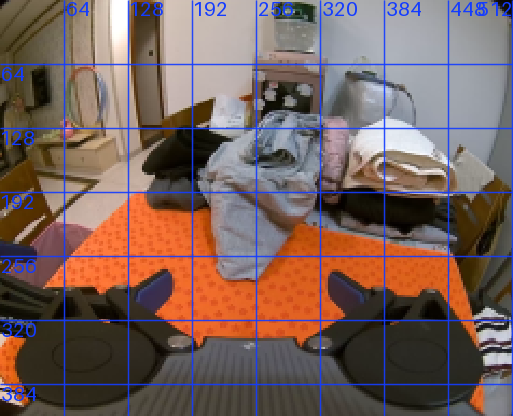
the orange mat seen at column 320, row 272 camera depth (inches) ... 15
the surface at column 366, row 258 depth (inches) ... 16
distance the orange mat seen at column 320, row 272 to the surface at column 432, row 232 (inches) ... 12
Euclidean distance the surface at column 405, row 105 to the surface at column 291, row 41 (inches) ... 19
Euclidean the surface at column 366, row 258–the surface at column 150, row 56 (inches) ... 154
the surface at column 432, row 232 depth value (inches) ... 17
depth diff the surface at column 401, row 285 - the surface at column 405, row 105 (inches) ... -12
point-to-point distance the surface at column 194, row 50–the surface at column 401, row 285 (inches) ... 50
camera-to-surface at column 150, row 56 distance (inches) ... 109
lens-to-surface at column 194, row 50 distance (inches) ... 38
